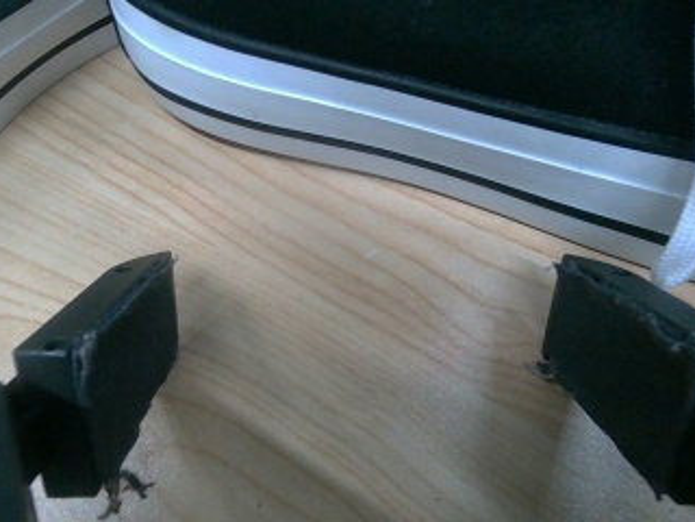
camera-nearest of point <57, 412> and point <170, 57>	point <57, 412>
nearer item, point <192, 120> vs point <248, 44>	point <248, 44>
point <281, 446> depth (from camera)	94 mm
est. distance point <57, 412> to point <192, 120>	82 mm
